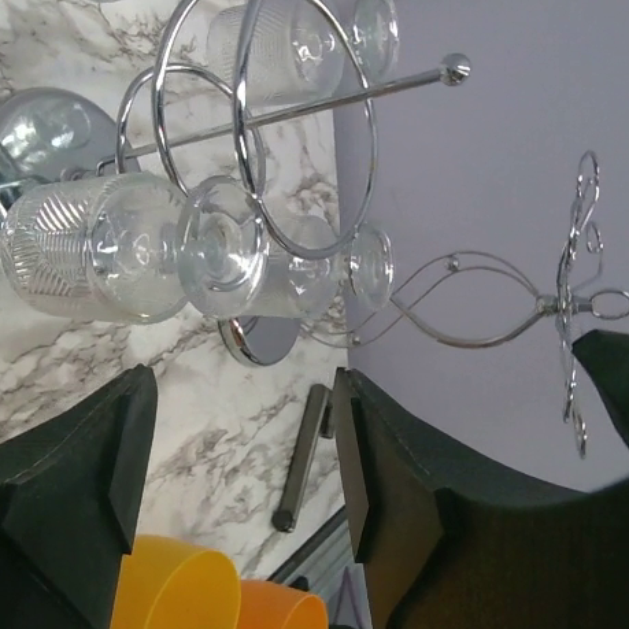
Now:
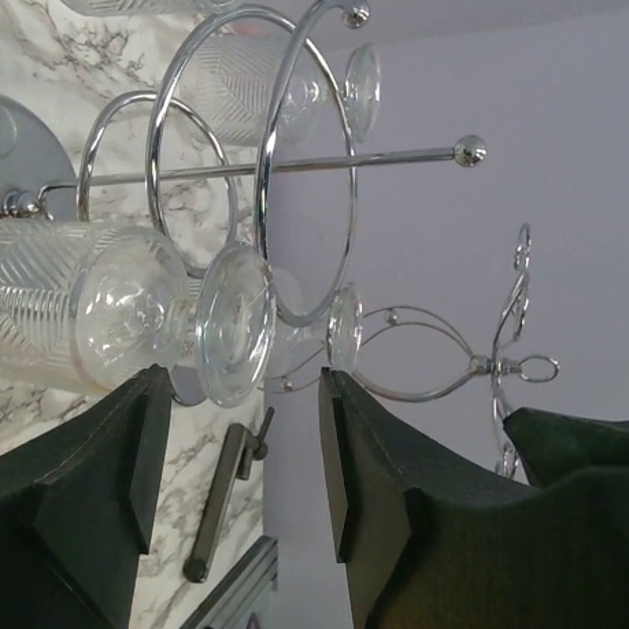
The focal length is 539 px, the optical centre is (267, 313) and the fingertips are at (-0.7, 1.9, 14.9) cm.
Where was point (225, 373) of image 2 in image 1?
[216, 290]
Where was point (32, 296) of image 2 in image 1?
[59, 239]
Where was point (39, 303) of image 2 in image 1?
[64, 244]
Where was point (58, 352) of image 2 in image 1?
[81, 284]
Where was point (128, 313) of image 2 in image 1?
[134, 246]
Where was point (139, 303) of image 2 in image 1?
[143, 238]
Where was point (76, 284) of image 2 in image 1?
[89, 225]
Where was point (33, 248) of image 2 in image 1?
[59, 201]
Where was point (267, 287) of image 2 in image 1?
[255, 215]
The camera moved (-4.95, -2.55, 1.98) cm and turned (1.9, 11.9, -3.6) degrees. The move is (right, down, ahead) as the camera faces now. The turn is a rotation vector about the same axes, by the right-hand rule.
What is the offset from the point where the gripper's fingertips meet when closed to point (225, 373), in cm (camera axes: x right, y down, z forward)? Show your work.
In image 1: (216, 290)
Lens distortion: small
With the camera's turn undone = (216, 290) rotated by (-1.9, -11.9, 3.6) degrees = (100, 300)
Parallax in x = 100 - 225 = -125 px
Pixels from centre = 100 - 267 = -167 px
Depth = (focal length · move right - pixels from centre · move ahead) / parallax = (539 · (-4.95) - (-167) · 1.98) / (-125) = (-2668.05 - (-330.66)) / (-125) = -2337.39 / (-125) = 18.7 cm
Right of the camera = (x - centre x) · depth / focal length = (225 - 267) · 18.7 / 539 = -1.5 cm
Down from the camera = (y - centre y) · depth / focal length = (373 - 313) · 18.7 / 539 = 2.1 cm
From the fingertips = (right, down, depth) - fingertips = (-1.5, 2.1, 18.7) - (-0.7, 1.9, 14.9) = (-0.8, 0.2, 3.8) cm
Would closing now pinch that exact spot? no
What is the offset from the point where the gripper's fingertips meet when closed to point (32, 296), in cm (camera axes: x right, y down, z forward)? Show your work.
In image 1: (59, 239)
Lens distortion: small
With the camera's turn undone = (59, 239) rotated by (-1.9, -11.9, 3.6) degrees = (-76, 232)
Parallax in x = -76 - 32 = -108 px
Pixels from centre = -76 - 267 = -343 px
Depth = (focal length · move right - pixels from centre · move ahead) / parallax = (539 · (-4.95) - (-343) · 1.98) / (-108) = (-2668.05 - (-679.14)) / (-108) = -1988.91 / (-108) = 18.4 cm
Right of the camera = (x - centre x) · depth / focal length = (32 - 267) · 18.4 / 539 = -8.0 cm
Down from the camera = (y - centre y) · depth / focal length = (296 - 313) · 18.4 / 539 = -0.6 cm
From the fingertips = (right, down, depth) - fingertips = (-8.0, -0.6, 18.4) - (-0.7, 1.9, 14.9) = (-7.3, -2.5, 3.5) cm
Would closing now pinch that exact spot? no
